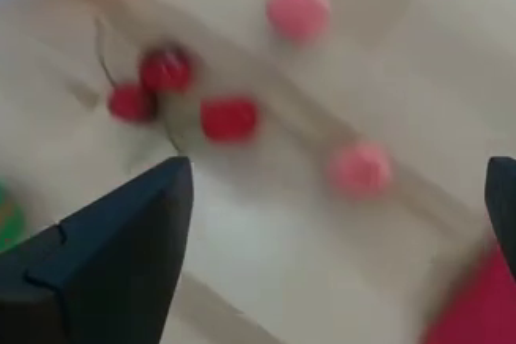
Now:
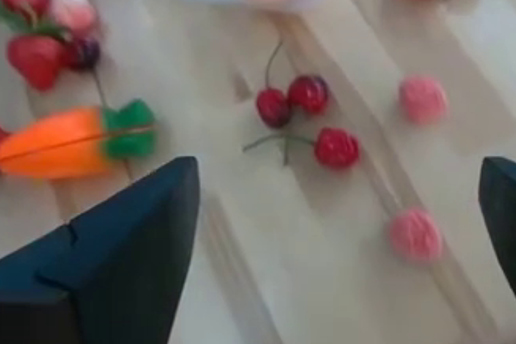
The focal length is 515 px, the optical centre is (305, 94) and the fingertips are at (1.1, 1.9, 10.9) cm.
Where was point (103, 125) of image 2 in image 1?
out of view
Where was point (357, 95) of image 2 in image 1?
[220, 36]
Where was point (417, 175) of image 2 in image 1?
[329, 97]
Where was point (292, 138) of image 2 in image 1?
[174, 128]
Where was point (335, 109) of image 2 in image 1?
[203, 69]
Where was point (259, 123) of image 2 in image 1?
[127, 128]
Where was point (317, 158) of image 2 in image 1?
[213, 139]
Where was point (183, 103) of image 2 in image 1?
[28, 146]
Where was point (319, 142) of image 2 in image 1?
[207, 123]
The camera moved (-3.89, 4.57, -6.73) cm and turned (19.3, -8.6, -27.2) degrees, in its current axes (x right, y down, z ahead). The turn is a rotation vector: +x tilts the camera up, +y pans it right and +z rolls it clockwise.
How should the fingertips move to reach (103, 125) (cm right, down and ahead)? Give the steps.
Same point in image 1: out of view, so can't triangulate
Depth ~ 28.7 cm
Right of the camera = (x - centre x) * depth / focal length = (103 - 305) * 28.7 / 515 = -11.3 cm
Down from the camera = (y - centre y) * depth / focal length = (125 - 94) * 28.7 / 515 = 1.7 cm
From the fingertips = (right, down, depth) - fingertips = (-11.3, 1.7, 28.7) - (1.1, 1.9, 10.9) = (-12.4, -0.2, 17.8) cm
Between the fingers? no
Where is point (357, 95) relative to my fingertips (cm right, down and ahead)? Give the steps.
Same point in image 1: (220, 36)
Lens distortion: small
Corrected for the turn = (220, 36) rotated by (-19.3, 8.6, 27.2) degrees = (290, 190)
Disparity in y = 190 - 95 = 95 px
Pixels from centre = 190 - 94 = 96 px
Depth = (focal length * move down - pixels from centre * move ahead) / disparity = (515 * 4.57 - 96 * (-6.73)) / 95 = (2353.55 - (-646.08)) / 95 = 2999.63 / 95 = 31.6 cm
Right of the camera = (x - centre x) * depth / focal length = (357 - 305) * 31.6 / 515 = 3.2 cm
Down from the camera = (y - centre y) * depth / focal length = (95 - 94) * 31.6 / 515 = 0.1 cm
From the fingertips = (right, down, depth) - fingertips = (3.2, 0.1, 31.6) - (1.1, 1.9, 10.9) = (2.1, -1.8, 20.7) cm
Between the fingers? no
